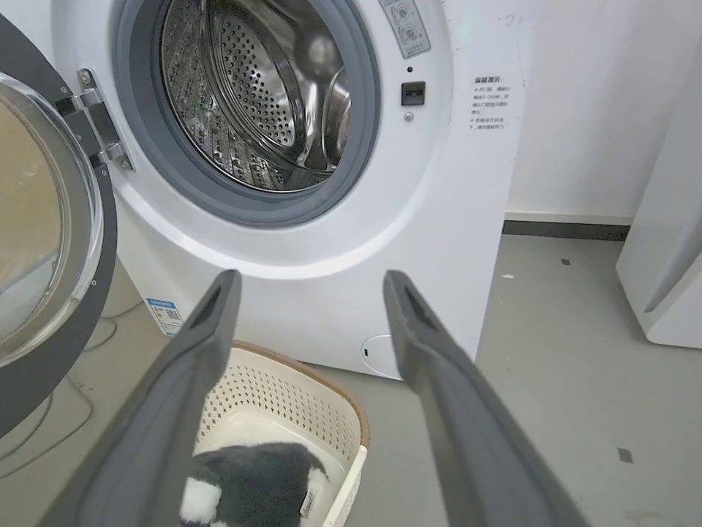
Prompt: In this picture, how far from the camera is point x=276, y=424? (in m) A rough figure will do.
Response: Estimated at 0.60 m.

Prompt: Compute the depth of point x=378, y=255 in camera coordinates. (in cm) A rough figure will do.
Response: It's roughly 47 cm from the lens.

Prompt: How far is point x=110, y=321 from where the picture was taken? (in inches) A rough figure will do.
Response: Estimated at 33 in.

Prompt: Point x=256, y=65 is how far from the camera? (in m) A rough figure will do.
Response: Its depth is about 0.73 m.

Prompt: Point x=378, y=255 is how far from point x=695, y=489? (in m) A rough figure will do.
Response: About 0.53 m, straight-line.

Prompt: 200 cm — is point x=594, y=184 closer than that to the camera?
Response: Yes

